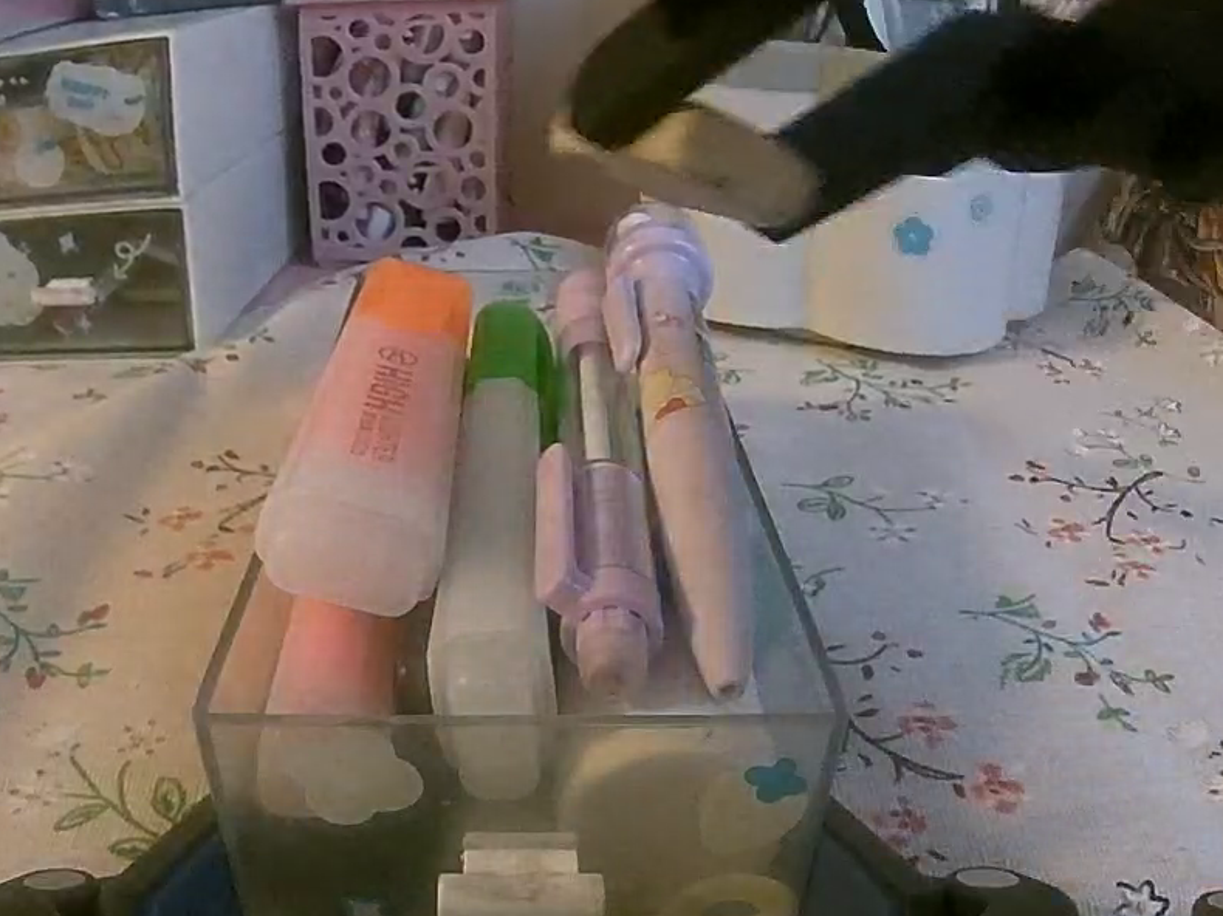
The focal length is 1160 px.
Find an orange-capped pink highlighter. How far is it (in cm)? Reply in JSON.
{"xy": [363, 449], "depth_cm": 15.3}
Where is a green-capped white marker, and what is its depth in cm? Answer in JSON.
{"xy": [502, 511], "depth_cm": 15.4}
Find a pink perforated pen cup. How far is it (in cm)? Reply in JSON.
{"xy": [401, 124], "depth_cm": 37.7}
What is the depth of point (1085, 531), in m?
0.24
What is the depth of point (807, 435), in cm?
28.4
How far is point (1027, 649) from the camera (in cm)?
20.1
